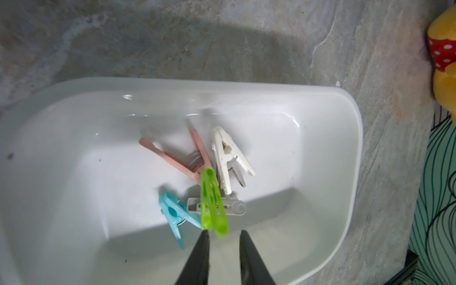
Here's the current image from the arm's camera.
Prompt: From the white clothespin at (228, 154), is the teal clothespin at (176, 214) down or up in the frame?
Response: Down

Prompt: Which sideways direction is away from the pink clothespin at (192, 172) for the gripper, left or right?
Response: Right

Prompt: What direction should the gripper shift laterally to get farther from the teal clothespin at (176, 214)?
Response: Right

